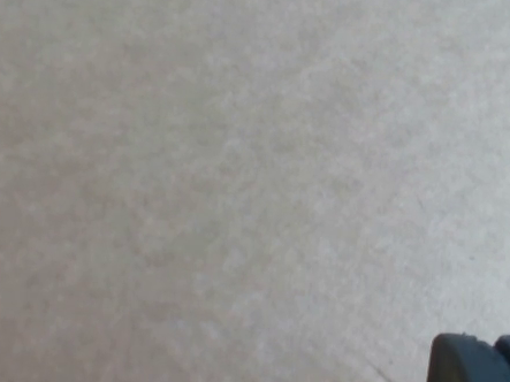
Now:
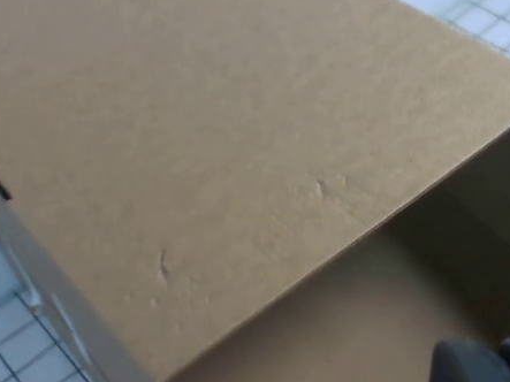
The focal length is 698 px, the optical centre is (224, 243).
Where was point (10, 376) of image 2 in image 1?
out of view
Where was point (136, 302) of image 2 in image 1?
out of view
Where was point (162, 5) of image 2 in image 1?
out of view
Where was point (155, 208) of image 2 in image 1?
out of view
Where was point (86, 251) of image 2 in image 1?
out of view
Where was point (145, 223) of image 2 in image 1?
out of view
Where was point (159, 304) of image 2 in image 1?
out of view
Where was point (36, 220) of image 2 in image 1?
out of view
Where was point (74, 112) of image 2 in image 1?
out of view
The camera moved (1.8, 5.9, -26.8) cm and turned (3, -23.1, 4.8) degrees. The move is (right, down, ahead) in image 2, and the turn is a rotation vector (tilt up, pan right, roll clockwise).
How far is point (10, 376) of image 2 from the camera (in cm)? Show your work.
Same point in image 1: out of view, so can't triangulate
Estimated depth ≈ 66.7 cm
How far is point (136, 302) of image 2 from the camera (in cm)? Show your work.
Same point in image 1: out of view, so can't triangulate
Estimated depth ≈ 34.6 cm
